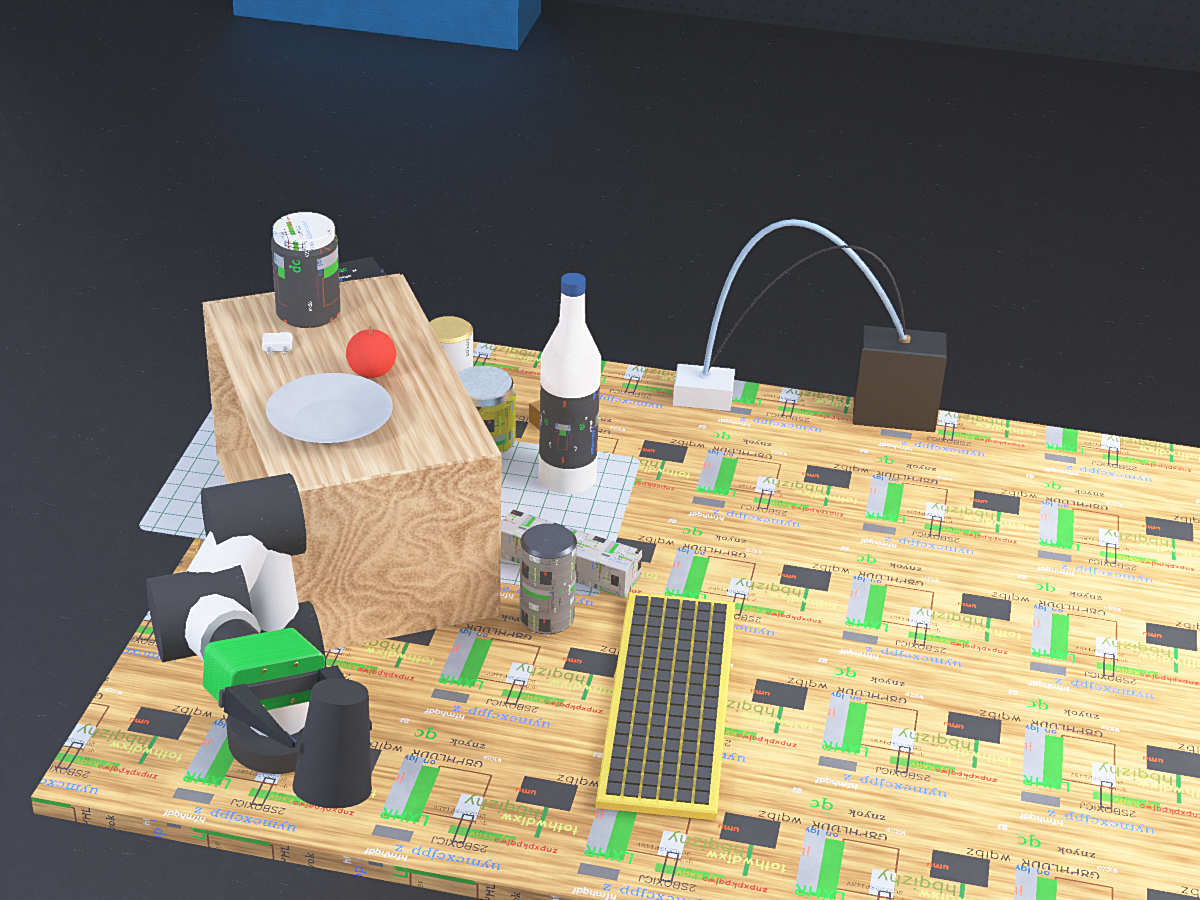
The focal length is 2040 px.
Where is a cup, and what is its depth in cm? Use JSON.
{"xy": [335, 746], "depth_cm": 185.8}
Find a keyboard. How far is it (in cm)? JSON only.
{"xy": [668, 708], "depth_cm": 230.1}
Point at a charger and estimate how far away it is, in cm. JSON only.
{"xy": [277, 342], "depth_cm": 246.7}
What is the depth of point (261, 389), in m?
2.406
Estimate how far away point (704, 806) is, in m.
2.176
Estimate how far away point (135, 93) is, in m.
5.151
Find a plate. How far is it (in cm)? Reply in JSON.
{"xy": [329, 407], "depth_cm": 237.2}
